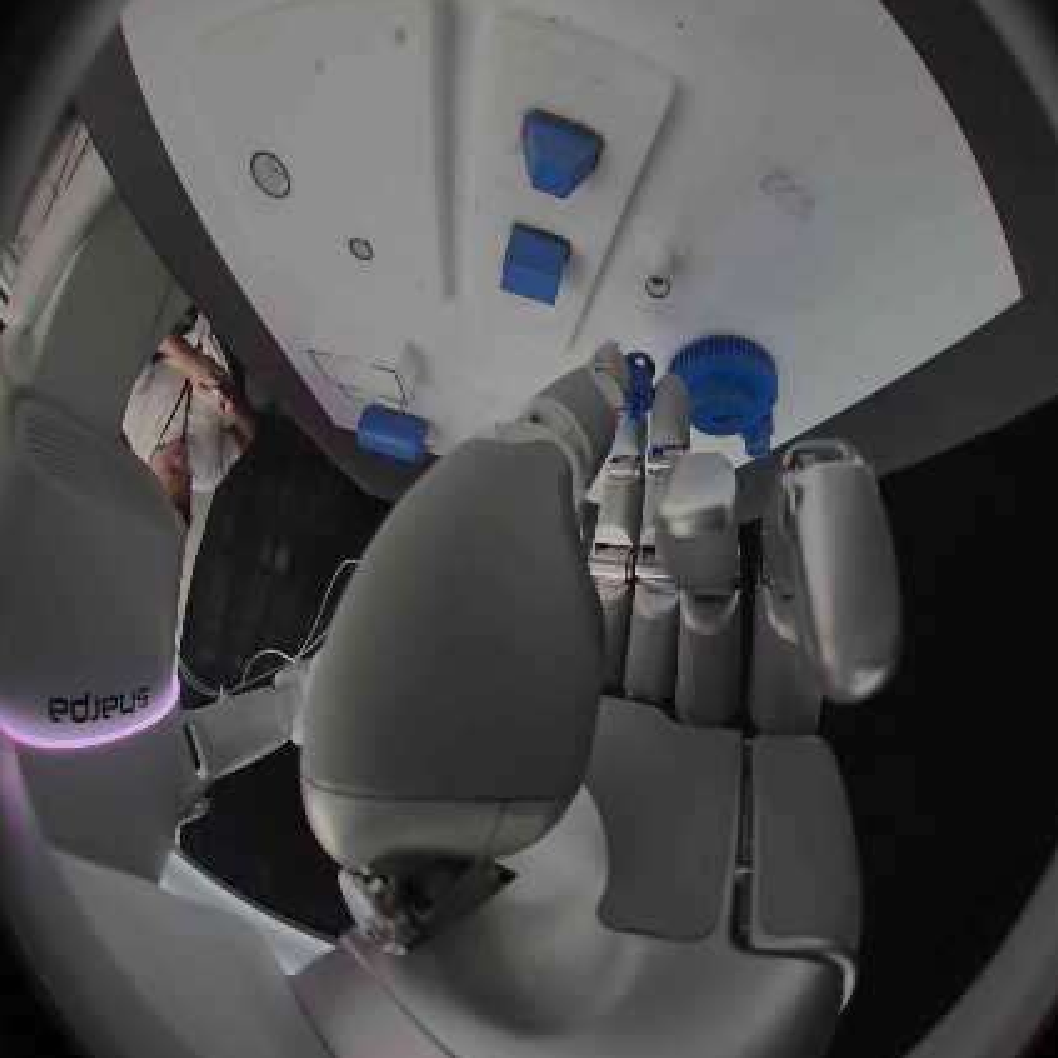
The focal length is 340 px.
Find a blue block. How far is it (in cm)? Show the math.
Location: (531, 268)
Edge pixels: (525, 295), (543, 232)
Size in pixels = sqrt((543 - 525)^2 + (295 - 232)^2) = 66 px
Actual size ≈ 2.0 cm
Distance from the camera = focal length * actual size / size in pixels = 340 * 2.0 / 66 = 10.3 cm
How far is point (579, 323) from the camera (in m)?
0.15
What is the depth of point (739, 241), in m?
0.10
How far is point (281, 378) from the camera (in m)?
0.26
